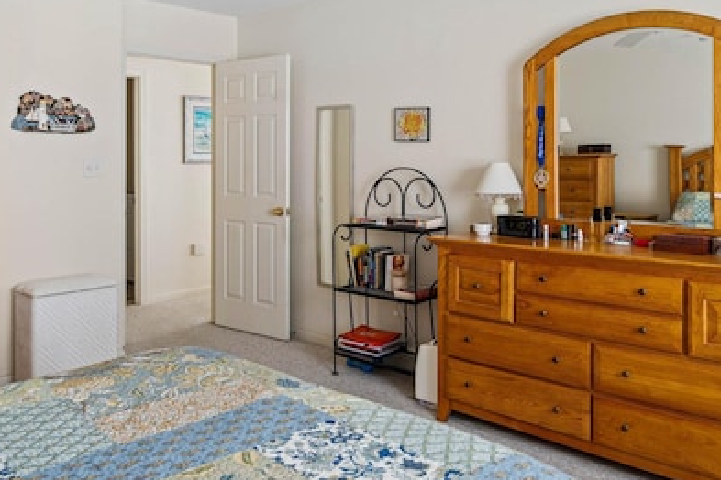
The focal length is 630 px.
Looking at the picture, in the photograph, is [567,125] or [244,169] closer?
[567,125]

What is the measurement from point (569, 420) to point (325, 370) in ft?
5.42

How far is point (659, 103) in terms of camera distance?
2785 millimetres

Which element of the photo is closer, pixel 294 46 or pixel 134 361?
pixel 134 361

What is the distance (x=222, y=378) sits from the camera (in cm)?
190

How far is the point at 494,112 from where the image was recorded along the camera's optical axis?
134 inches

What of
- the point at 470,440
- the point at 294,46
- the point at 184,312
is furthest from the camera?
the point at 184,312

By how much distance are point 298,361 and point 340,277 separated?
2.05 ft

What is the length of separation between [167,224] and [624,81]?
4298mm

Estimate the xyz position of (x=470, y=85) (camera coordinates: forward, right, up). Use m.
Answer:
(3.47, 0.62, 0.88)

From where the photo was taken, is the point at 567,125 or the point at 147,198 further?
the point at 147,198

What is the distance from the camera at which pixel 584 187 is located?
307 centimetres

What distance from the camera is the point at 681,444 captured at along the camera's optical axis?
7.90 ft

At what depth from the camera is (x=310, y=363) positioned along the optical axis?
4.08 meters

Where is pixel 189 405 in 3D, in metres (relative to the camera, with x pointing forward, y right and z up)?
(1.70, -0.44, -0.43)

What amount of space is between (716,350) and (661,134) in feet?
3.31

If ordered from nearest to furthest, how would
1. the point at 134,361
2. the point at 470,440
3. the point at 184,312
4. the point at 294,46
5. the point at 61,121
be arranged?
the point at 470,440, the point at 134,361, the point at 61,121, the point at 294,46, the point at 184,312

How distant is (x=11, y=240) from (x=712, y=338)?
140 inches

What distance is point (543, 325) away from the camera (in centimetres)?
277

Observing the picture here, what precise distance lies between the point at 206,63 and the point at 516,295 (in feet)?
10.5

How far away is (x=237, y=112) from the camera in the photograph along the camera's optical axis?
4.72m

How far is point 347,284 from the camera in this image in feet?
13.8

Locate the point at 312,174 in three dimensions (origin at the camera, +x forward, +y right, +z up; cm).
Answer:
(446, -34, 47)
